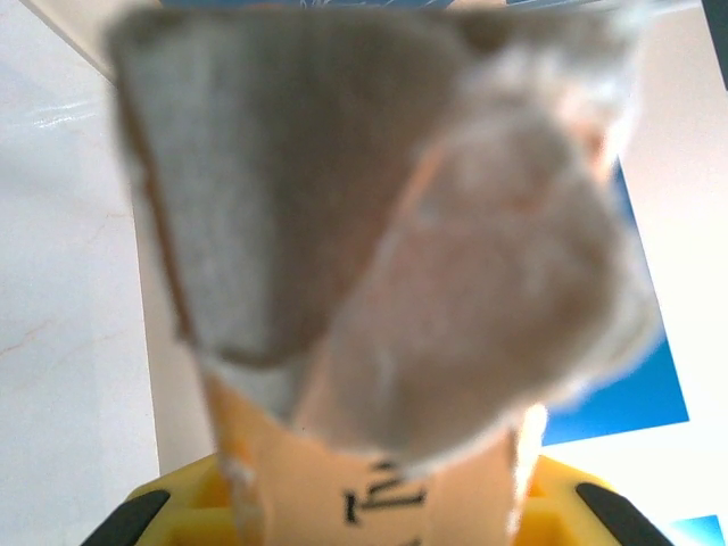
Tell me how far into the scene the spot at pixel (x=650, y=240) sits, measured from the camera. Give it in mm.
669 millimetres.

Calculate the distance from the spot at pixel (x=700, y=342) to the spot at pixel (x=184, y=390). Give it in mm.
771 millimetres.

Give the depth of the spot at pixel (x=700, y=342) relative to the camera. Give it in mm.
648 millimetres.

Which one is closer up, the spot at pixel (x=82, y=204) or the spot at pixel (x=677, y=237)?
The spot at pixel (x=82, y=204).

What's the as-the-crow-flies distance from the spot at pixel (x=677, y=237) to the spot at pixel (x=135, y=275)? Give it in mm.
802 millimetres.

